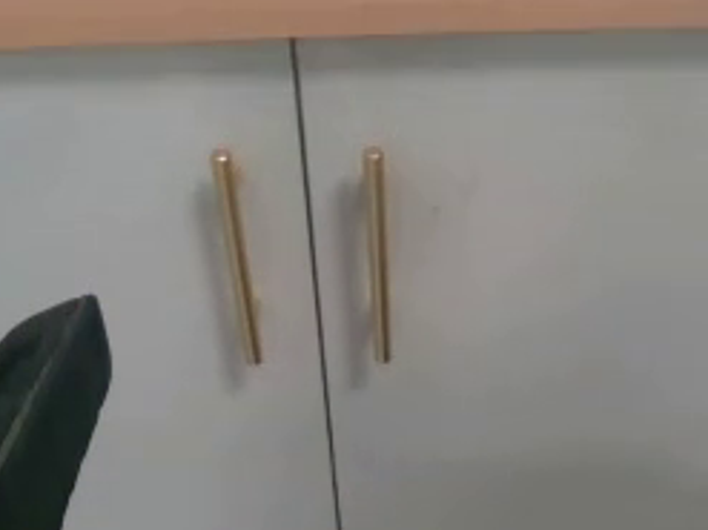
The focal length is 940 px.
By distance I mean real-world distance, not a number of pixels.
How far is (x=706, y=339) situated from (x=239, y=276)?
30.4 centimetres

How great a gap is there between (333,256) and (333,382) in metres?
0.104

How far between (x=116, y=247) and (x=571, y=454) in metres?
0.347

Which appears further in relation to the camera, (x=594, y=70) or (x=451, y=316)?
(x=451, y=316)

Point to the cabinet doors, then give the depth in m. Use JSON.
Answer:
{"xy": [311, 256], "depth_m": 0.560}

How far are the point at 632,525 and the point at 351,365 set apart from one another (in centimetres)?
28.1

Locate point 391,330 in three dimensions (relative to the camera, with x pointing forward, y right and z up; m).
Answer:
(0.595, 0.022, -0.043)

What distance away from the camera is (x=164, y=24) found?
471 millimetres

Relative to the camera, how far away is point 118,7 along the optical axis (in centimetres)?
46.6

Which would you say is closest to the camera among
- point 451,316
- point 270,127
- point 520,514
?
point 270,127

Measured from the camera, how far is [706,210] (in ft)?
1.764

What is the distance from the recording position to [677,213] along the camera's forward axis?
21.23 inches

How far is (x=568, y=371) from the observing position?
0.614 m

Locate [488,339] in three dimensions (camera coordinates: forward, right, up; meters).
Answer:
(0.597, 0.085, -0.049)

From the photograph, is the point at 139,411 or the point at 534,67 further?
the point at 139,411

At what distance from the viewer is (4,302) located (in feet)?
1.918

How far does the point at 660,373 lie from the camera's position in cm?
61.6

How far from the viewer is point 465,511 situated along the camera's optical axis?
703 millimetres
